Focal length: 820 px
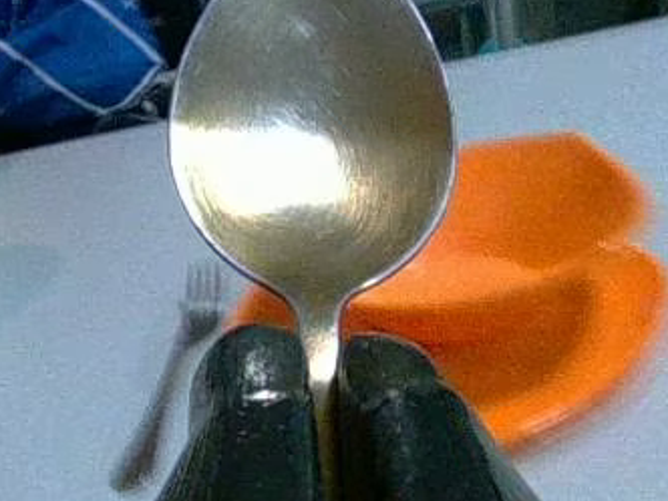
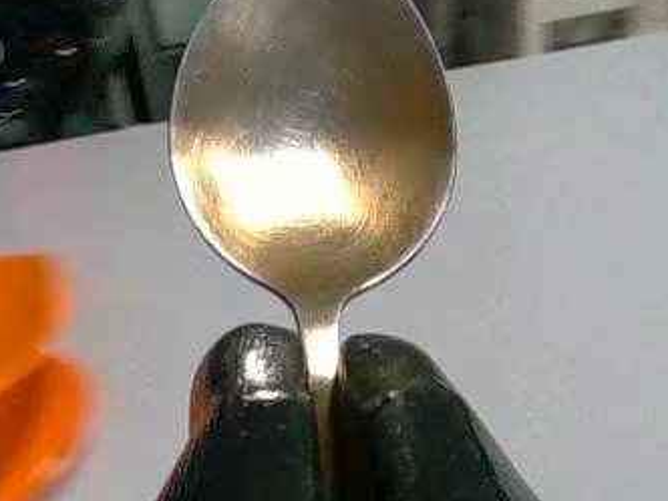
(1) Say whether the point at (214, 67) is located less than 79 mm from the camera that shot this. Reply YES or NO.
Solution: NO
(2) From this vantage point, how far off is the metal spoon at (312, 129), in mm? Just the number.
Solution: 118
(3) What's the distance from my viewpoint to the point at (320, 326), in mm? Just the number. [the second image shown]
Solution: 112
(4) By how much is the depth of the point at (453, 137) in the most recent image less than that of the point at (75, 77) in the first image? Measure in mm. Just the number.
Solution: 873
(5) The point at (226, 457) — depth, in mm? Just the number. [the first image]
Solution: 67
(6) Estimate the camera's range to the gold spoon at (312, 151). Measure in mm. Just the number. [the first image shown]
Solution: 122
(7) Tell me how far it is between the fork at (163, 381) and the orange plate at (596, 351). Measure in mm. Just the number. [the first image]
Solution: 207
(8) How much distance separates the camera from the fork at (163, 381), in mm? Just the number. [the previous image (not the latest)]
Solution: 412
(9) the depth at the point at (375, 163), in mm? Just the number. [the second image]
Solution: 118
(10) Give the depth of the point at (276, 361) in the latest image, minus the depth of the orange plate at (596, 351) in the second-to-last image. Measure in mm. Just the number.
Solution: -259
